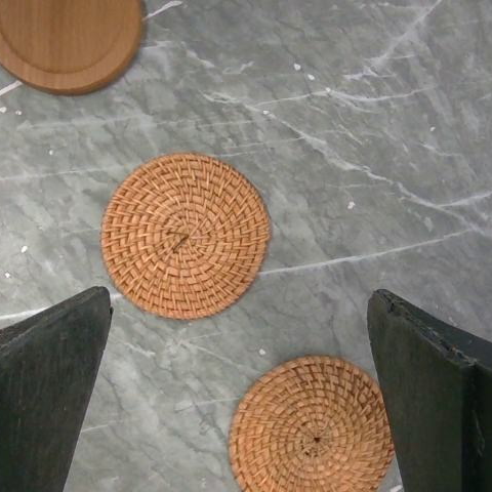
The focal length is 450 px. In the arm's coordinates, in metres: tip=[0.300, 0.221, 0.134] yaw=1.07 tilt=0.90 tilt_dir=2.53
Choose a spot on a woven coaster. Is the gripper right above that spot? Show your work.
Woven coaster: at (185, 222)
Going straight down, the gripper lands at: (221, 279)
Gap right in the picture: about -0.022 m
Gap up in the picture: about 0.034 m
Picture right, in the arm's axes = (cos(yaw), sin(yaw)) = (cos(1.07), sin(1.07)) = (0.480, 0.877)
Picture up, in the arm's axes = (-sin(yaw), cos(yaw)) = (-0.877, 0.480)
Move = gap right * picture right + gap up * picture up = -0.022 * (0.480, 0.877) + 0.034 * (-0.877, 0.480) = (-0.040, -0.003) m
New position = tip + move = (0.300, 0.221) + (-0.040, -0.003) = (0.260, 0.218) m
Distance to move = sqrt((-0.040)^2 + (-0.003)^2) = 0.040 m
Lined up (within 0.02 m)? 0.040 >= 0.02, so no
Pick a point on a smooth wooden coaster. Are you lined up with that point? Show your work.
Smooth wooden coaster: at (64, 43)
Going straight down, the gripper lands at: (221, 279)
Gap right in the picture: about -0.091 m
Gap up in the picture: about 0.136 m
Picture right, in the arm's axes = (cos(yaw), sin(yaw)) = (cos(1.07), sin(1.07)) = (0.480, 0.877)
Picture up, in the arm's axes = (-sin(yaw), cos(yaw)) = (-0.877, 0.480)
Move = gap right * picture right + gap up * picture up = -0.091 * (0.480, 0.877) + 0.136 * (-0.877, 0.480) = (-0.163, -0.015) m
New position = tip + move = (0.300, 0.221) + (-0.163, -0.015) = (0.137, 0.206) m
Distance to move = sqrt((-0.163)^2 + (-0.015)^2) = 0.164 m
Lined up (within 0.02 m)? 0.164 >= 0.02, so no
